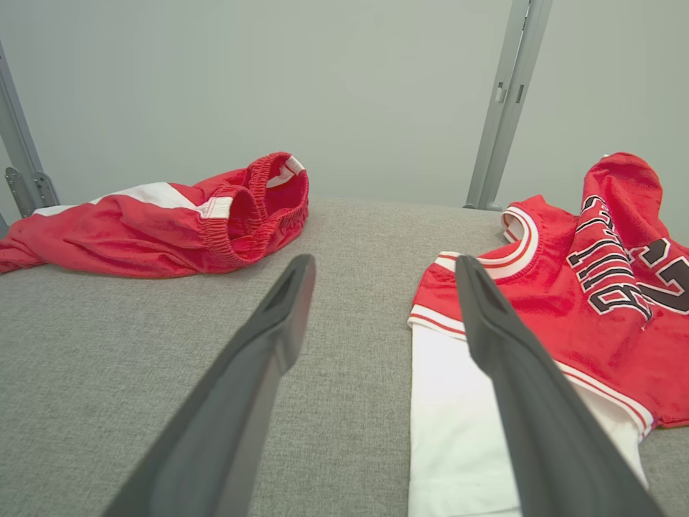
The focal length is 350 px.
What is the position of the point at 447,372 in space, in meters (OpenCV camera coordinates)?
(0.067, 0.074, 0.225)

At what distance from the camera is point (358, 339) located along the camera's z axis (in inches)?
9.87

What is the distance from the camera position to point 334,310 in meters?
0.273

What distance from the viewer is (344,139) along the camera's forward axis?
73.4cm

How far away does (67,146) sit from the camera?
2.546 ft

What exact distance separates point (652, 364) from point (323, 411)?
0.234 metres

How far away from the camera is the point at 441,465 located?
182 millimetres

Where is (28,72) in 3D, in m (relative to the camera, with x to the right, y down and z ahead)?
(-0.625, -0.367, 0.696)

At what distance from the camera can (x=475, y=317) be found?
8.3 centimetres

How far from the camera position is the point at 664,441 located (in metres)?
0.192

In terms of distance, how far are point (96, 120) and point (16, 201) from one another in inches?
10.75

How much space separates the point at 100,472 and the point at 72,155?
0.835 meters

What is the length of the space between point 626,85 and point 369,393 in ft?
2.664

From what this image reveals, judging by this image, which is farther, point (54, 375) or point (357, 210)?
point (357, 210)

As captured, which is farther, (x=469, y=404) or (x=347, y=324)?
(x=347, y=324)

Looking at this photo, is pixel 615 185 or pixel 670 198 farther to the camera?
pixel 670 198

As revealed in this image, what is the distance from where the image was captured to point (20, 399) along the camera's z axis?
21.3cm
